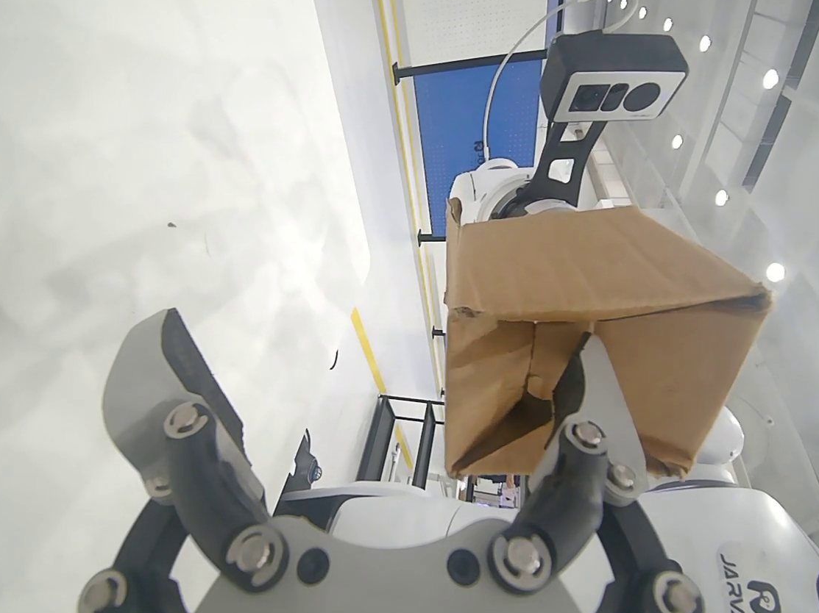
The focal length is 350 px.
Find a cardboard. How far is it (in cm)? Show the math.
Pixel: (677, 319)
Endpoints: (447, 337), (755, 337)
Span in the image = 755 - 447 = 308 px
Physical span ≈ 8.7 cm
Depth = focal length × physical span / span in the image = 350 × 8.7 / 308 = 9.9 cm
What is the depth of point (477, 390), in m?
0.121
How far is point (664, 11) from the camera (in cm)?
455.5
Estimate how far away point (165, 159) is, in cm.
25.2
